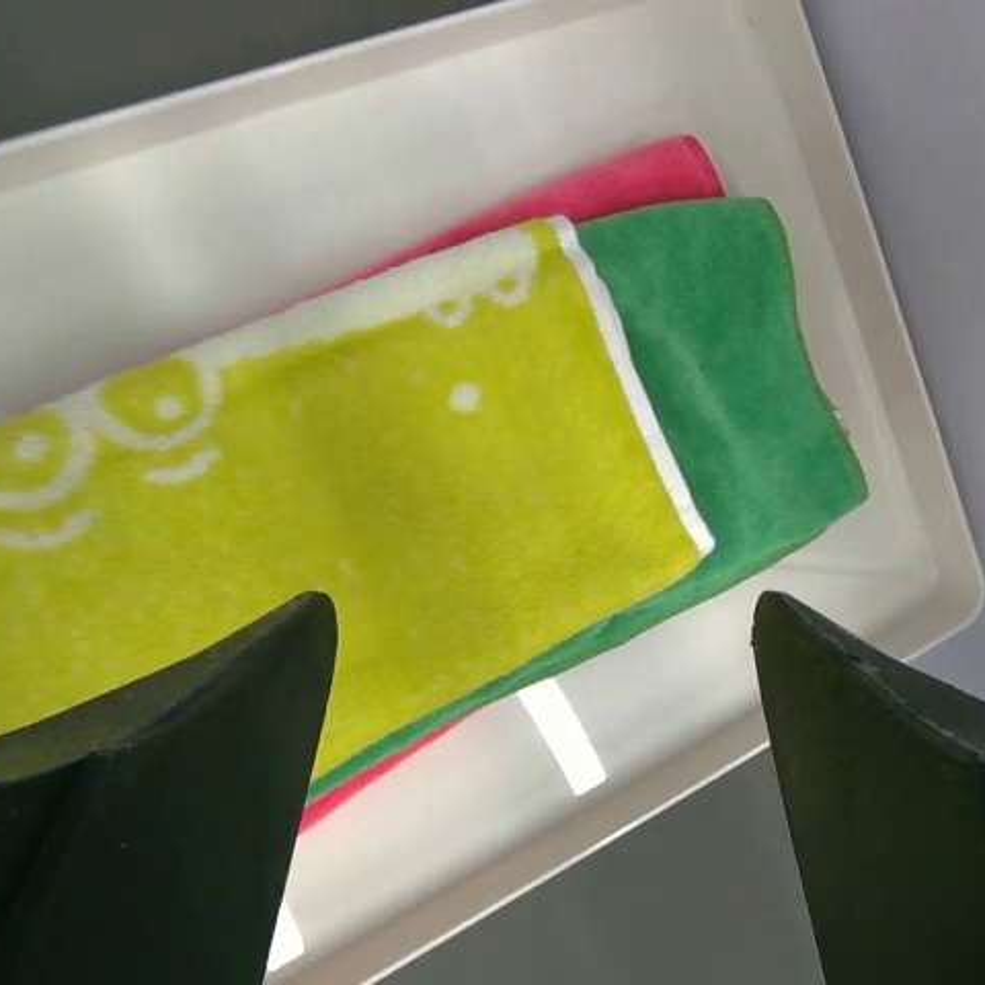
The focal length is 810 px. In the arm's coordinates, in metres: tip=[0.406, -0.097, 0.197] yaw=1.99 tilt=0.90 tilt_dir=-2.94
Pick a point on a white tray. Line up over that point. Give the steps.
White tray: at (79, 251)
Where the gripper would land: (456, 561)
Error right in the picture ≈ -0.116 m
Error up in the picture ≈ 0.098 m
Picture right, in the arm's axes = (cos(yaw), sin(yaw)) = (cos(1.99), sin(1.99)) = (-0.407, 0.913)
Picture up, in the arm's axes = (-sin(yaw), cos(yaw)) = (-0.913, -0.407)
Move = error right · picture right + error up · picture up = -0.116 · (-0.407, 0.913) + 0.098 · (-0.913, -0.407) = (-0.042, -0.146) m
Target = tip + move = (0.406, -0.097) + (-0.042, -0.146) = (0.364, -0.243) m
Distance to move = √((-0.042)² + (-0.146)²) = 0.152 m
Lined up before the move (within 0.02 m)? 0.152 ≥ 0.02, so no
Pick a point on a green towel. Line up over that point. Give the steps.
Green towel: at (694, 271)
Where the gripper would land: (456, 561)
Error right in the picture ≈ 0.087 m
Error up in the picture ≈ 0.101 m
Picture right, in the arm's axes = (cos(yaw), sin(yaw)) = (cos(1.99), sin(1.99)) = (-0.407, 0.913)
Picture up, in the arm's axes = (-sin(yaw), cos(yaw)) = (-0.913, -0.407)
Move = error right · picture right + error up · picture up = 0.087 · (-0.407, 0.913) + 0.101 · (-0.913, -0.407) = (-0.128, 0.038) m
Target = tip + move = (0.406, -0.097) + (-0.128, 0.038) = (0.278, -0.059) m
Distance to move = √((-0.128)² + 0.038²) = 0.134 m
Lined up before the move (within 0.02 m)? 0.134 ≥ 0.02, so no
